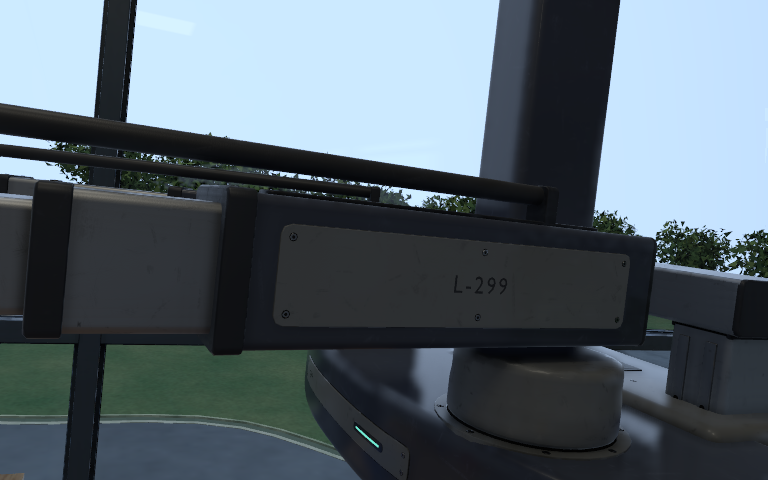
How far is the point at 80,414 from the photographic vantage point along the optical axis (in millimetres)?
1524

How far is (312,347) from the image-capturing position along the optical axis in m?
0.329

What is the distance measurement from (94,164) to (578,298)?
0.576m

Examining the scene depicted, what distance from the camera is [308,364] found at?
71.3cm

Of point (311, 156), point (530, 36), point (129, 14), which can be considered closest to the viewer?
point (311, 156)

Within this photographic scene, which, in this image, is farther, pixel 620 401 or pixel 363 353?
pixel 363 353

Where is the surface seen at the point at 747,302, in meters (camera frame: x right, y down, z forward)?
(0.301, 0.052, 0.488)

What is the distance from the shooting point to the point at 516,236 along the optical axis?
0.387 m

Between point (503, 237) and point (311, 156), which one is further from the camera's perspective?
point (503, 237)

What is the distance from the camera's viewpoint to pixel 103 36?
4.949ft

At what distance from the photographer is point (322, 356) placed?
2.106 feet

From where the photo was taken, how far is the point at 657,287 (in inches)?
22.18

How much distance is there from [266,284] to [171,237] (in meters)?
0.053

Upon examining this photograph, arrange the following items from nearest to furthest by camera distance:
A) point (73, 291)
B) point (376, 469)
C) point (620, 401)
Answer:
point (73, 291)
point (620, 401)
point (376, 469)

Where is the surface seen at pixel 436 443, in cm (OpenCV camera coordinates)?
(3.9, 15.0, 43.4)

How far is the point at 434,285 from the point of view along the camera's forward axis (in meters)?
0.359

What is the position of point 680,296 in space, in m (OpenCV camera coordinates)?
(0.271, 0.052, 0.539)

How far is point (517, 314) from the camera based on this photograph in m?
0.392

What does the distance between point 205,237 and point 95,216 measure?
2.03 inches

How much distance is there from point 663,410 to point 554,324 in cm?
17.6

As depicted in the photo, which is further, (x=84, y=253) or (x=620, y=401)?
(x=620, y=401)

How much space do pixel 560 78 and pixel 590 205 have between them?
0.454 feet

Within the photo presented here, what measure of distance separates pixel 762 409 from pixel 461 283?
34.5 centimetres
